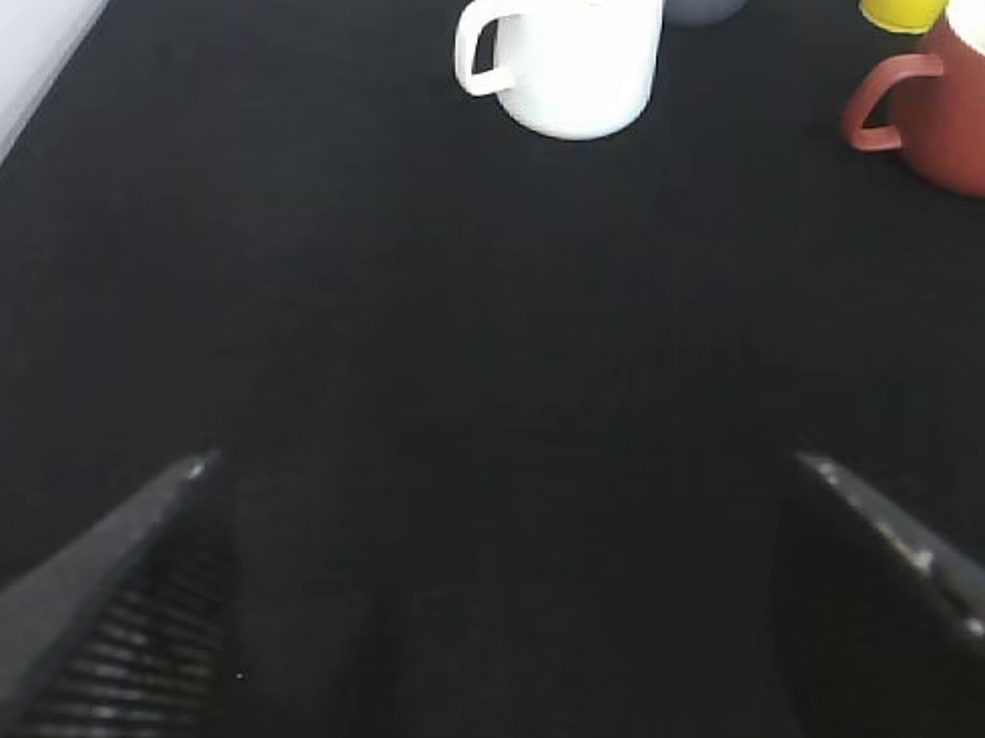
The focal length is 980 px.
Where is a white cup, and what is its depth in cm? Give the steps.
Location: (578, 11)
Opposite edges: (464, 10), (656, 42)
Apparent size = sqrt((656 - 464)^2 + (42 - 10)^2) = 195 px
Actual size ≈ 9.7 cm
Depth = focal length * actual size / apparent size = 980 * 9.7 / 195 = 48.7 cm
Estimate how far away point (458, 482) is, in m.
0.366
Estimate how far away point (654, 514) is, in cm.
36.1
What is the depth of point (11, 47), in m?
0.523
